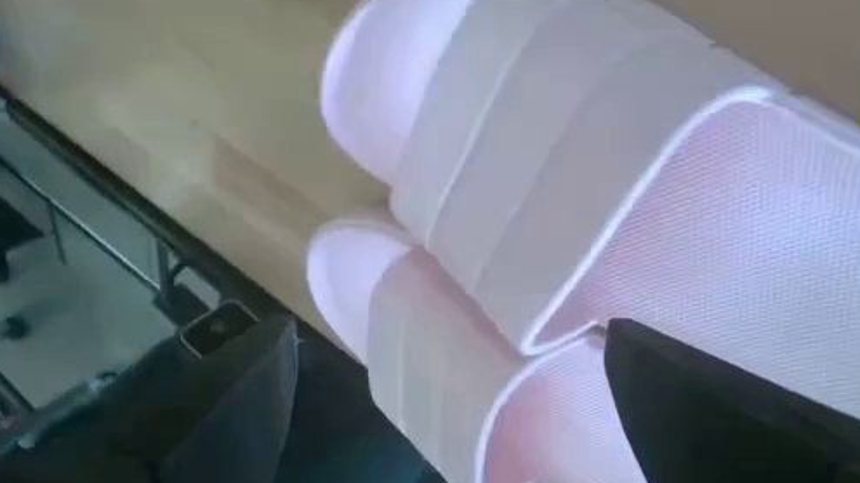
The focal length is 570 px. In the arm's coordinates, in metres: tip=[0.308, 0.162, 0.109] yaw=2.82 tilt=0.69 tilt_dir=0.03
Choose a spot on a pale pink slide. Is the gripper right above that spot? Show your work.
Pale pink slide: pixel (621, 178)
Where the gripper would land: (573, 234)
Error right in the picture ≈ 0.007 m
Error up in the picture ≈ 0.017 m
Picture right, in the arm's axes = (cos(yaw), sin(yaw)) = (cos(2.82), sin(2.82)) = (-0.949, 0.316)
Picture up, in the arm's axes = (-sin(yaw), cos(yaw)) = (-0.316, -0.949)
Move = error right × picture right + error up × picture up = 0.007 × (-0.949, 0.316) + 0.017 × (-0.316, -0.949) = (-0.012, -0.014) m
Goal = tip + move = (0.308, 0.162) + (-0.012, -0.014) = (0.296, 0.148) m
Distance to move = √((-0.012)² + (-0.014)²) = 0.018 m
Lined up (within 0.02 m)? 0.018 < 0.02, so yes
